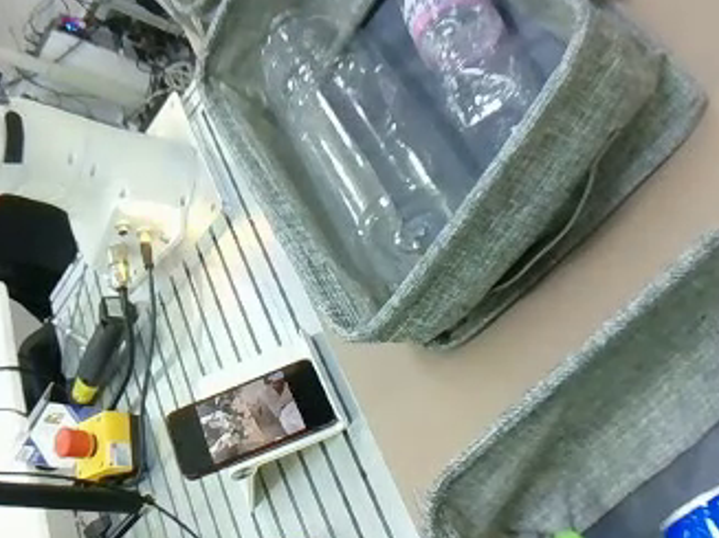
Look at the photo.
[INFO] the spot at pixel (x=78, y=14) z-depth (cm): 220.6
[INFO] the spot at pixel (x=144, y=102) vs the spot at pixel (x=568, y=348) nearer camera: spot at pixel (x=568, y=348)
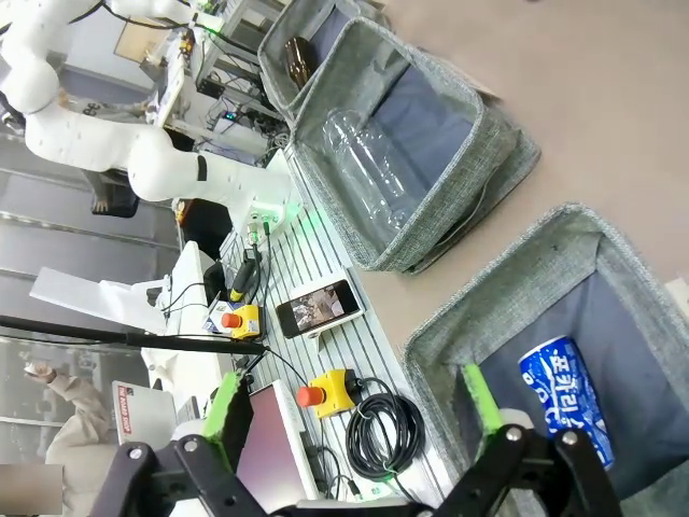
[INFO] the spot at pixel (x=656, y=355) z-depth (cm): 24.7
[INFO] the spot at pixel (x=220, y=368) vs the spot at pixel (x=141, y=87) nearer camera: spot at pixel (x=220, y=368)
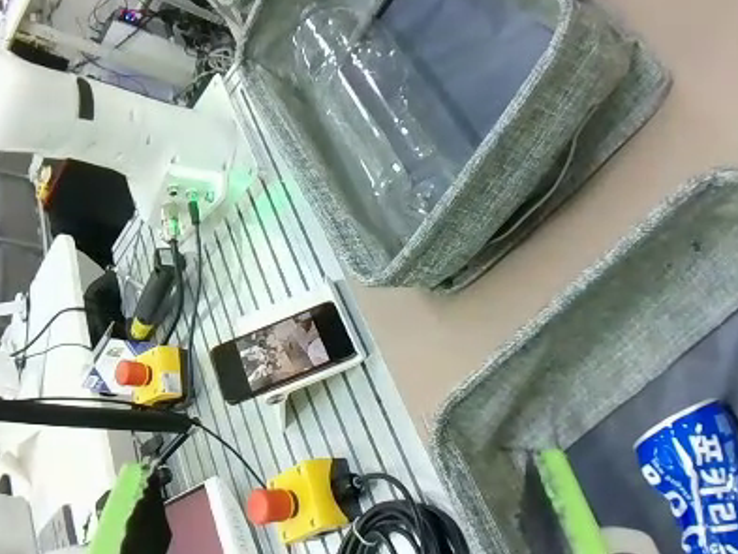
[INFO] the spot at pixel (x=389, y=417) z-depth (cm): 68.1
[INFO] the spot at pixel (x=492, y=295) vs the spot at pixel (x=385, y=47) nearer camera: spot at pixel (x=492, y=295)
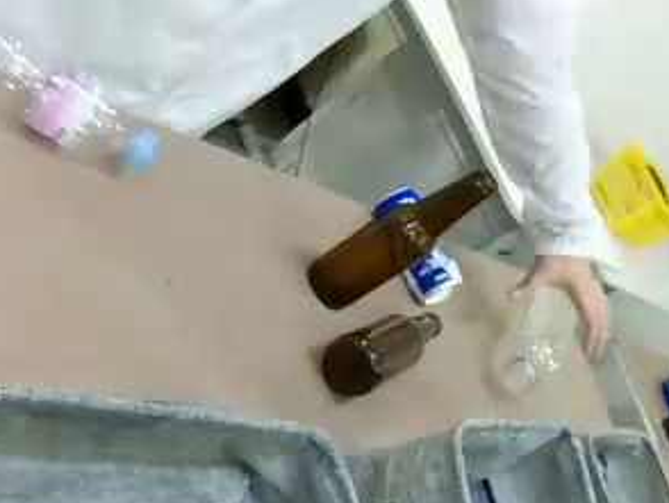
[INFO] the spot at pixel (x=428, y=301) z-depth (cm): 91.4
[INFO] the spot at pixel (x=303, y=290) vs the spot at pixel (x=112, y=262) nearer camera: spot at pixel (x=112, y=262)
